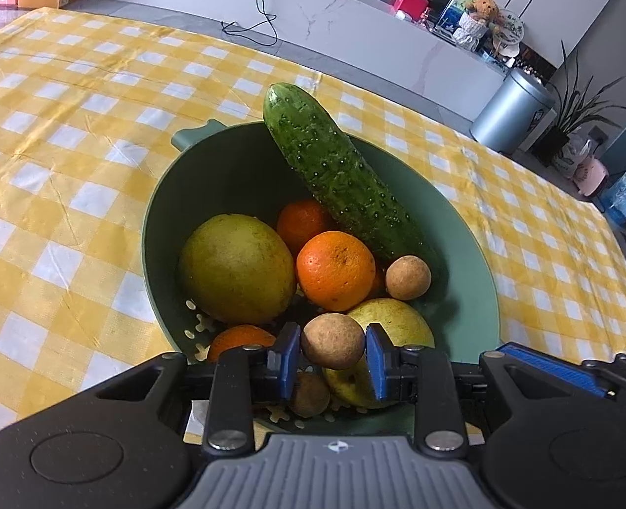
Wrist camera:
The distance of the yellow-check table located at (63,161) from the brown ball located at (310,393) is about 25.2 centimeters.
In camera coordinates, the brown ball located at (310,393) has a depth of 16.9 centimeters.
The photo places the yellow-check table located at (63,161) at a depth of 23.9 centimeters.
